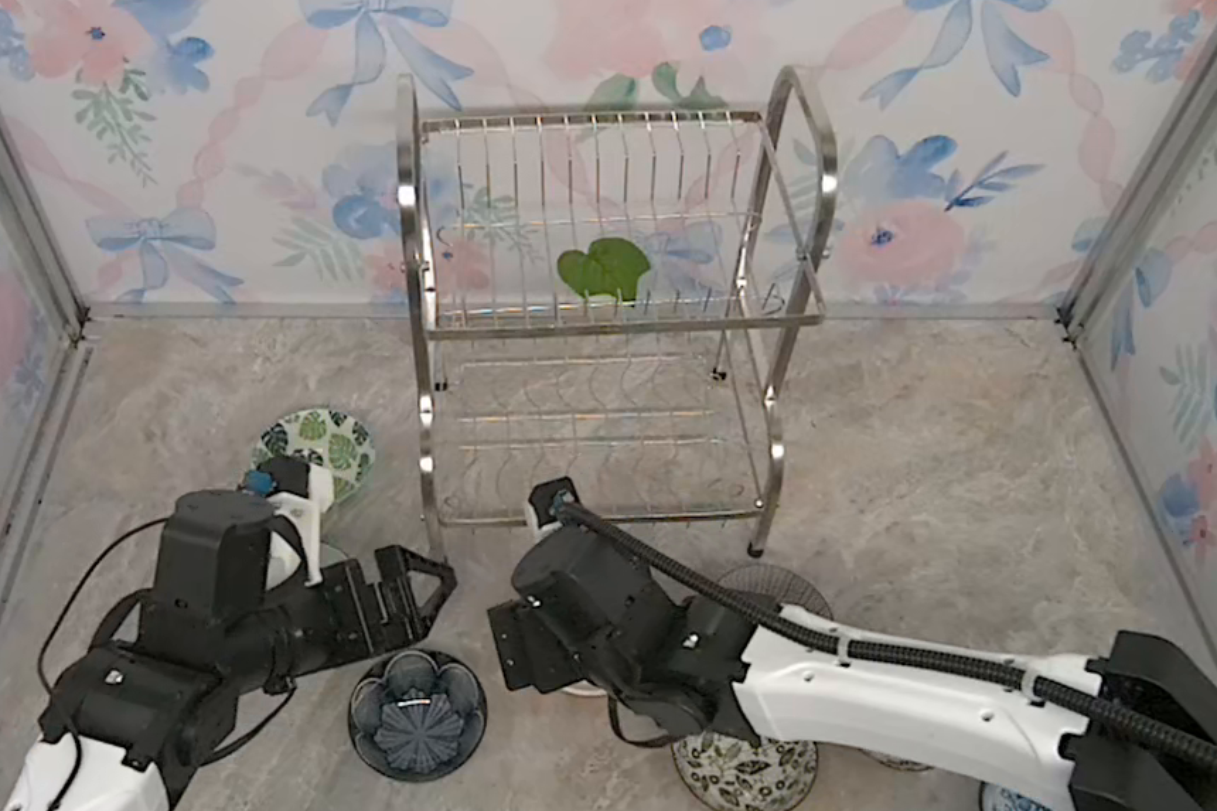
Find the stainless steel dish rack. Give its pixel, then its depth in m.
(597, 293), 0.857 m
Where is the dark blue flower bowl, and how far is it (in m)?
(416, 714), 0.908 m
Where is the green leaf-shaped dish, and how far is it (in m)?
(609, 268), 0.881 m
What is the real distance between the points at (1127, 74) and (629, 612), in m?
0.798
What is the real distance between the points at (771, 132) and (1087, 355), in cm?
59.5
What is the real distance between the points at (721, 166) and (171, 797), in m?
0.848
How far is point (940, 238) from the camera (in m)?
1.199
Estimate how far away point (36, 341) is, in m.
1.212
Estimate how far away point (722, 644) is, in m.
0.606
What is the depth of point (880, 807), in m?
0.871
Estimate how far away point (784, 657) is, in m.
0.578
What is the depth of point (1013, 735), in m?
0.487
